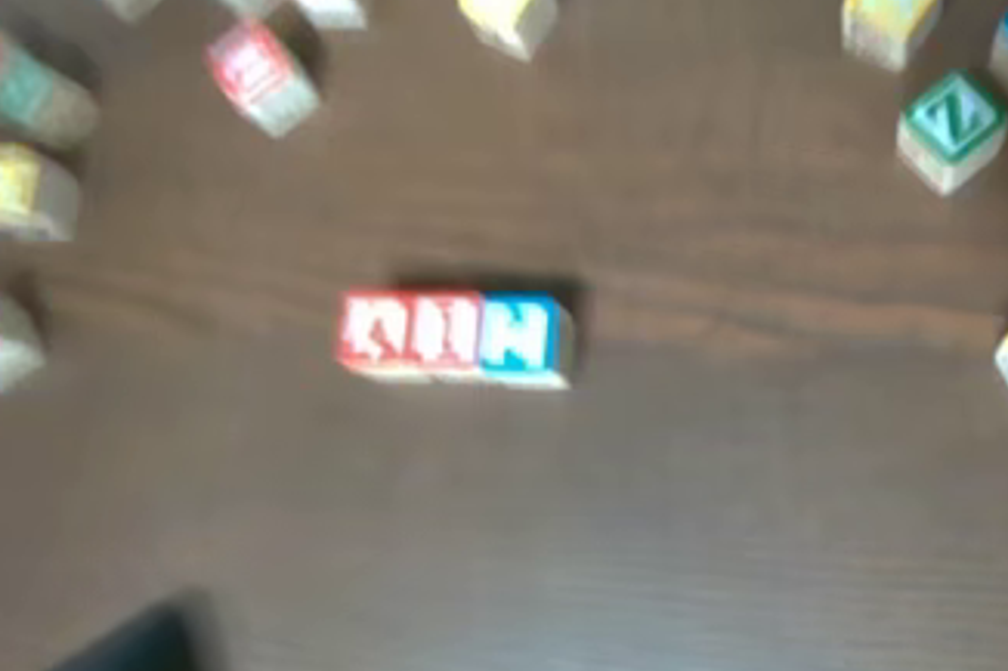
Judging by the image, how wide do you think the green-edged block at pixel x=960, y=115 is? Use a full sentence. In reality, the green-edged block at pixel x=960, y=115 is 0.030 metres wide.
